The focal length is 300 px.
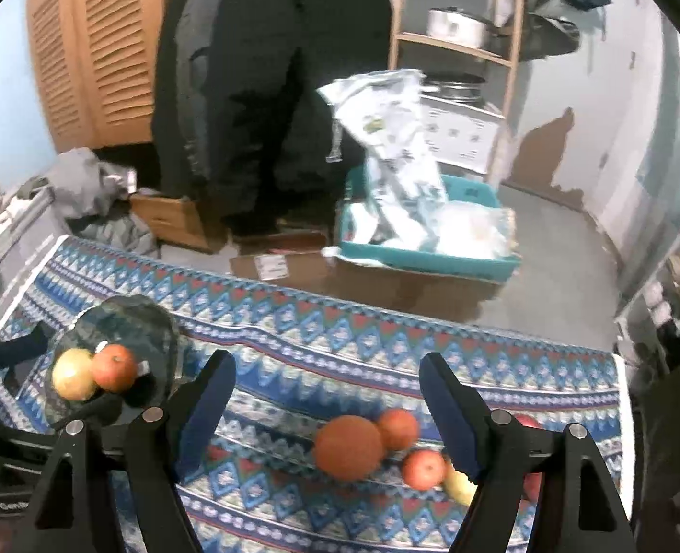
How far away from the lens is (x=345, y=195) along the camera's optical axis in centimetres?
57.9

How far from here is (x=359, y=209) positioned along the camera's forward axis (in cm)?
61.2

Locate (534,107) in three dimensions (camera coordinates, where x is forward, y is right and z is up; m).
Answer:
(1.075, 0.997, 0.855)

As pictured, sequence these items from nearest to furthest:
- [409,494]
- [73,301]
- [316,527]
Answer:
[316,527] → [409,494] → [73,301]

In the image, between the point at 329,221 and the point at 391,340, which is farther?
the point at 329,221

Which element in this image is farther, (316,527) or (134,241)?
(134,241)

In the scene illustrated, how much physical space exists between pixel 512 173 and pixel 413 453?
1.631 m

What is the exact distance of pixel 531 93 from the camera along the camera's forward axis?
1.030m

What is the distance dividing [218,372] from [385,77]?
1.789 feet

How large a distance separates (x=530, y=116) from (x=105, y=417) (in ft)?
5.737

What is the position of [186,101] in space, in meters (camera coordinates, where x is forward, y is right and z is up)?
(0.466, -0.307, 0.358)

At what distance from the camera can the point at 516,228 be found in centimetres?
117.8

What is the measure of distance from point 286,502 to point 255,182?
0.575m

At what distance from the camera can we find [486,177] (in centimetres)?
67.2

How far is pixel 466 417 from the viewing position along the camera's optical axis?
0.240 ft

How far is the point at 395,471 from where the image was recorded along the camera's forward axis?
26.5cm

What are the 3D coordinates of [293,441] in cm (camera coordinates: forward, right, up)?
(27.5, -4.7, -17.4)

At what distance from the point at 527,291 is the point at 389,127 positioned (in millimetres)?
804

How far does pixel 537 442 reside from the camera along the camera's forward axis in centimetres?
6.3

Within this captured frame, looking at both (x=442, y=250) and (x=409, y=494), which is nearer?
(x=409, y=494)

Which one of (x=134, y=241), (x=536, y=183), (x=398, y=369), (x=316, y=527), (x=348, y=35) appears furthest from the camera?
(x=536, y=183)

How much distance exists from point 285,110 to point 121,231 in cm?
69.4

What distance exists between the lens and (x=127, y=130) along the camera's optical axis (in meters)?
0.620
